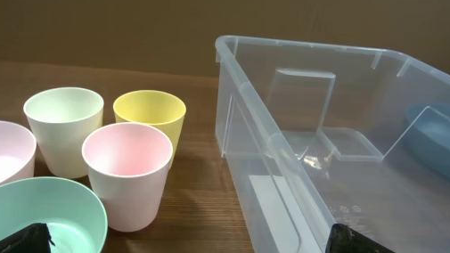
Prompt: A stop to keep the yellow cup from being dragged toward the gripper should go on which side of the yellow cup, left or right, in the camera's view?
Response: right

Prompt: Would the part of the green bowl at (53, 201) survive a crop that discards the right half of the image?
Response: yes

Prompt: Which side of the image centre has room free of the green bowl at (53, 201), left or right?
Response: right

